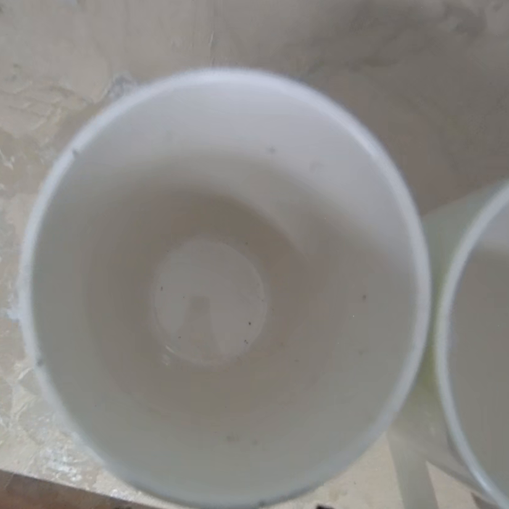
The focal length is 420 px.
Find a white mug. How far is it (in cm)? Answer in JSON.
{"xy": [224, 288], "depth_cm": 18.5}
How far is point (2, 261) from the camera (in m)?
0.178
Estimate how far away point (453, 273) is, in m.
0.088
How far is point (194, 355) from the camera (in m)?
0.183
